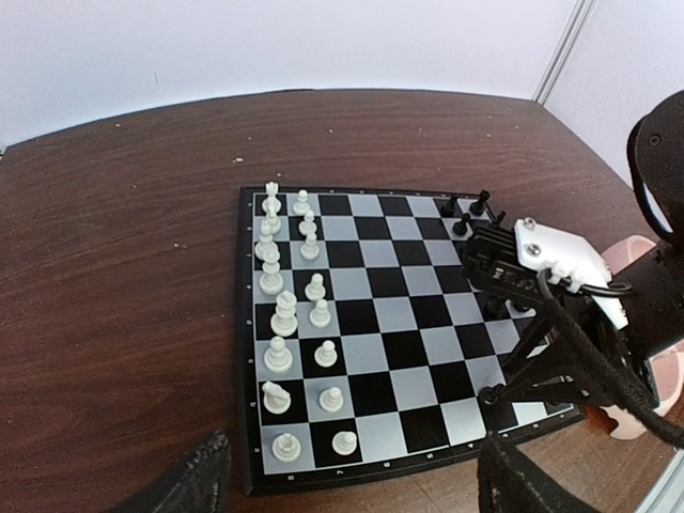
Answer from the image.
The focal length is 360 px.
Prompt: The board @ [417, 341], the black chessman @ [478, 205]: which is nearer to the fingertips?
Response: The nearer one: the board.

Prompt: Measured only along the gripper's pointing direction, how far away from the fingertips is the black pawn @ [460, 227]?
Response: I'd say 28.2 cm.

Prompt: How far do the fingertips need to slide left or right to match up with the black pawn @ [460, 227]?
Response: Roughly 10.7 cm to the right for the black pawn @ [460, 227].

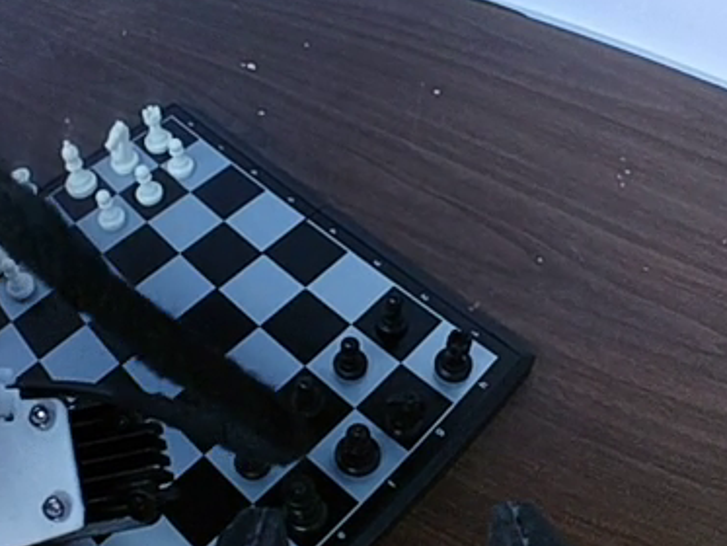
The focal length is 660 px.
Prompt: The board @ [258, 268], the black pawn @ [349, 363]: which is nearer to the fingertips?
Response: The nearer one: the black pawn.

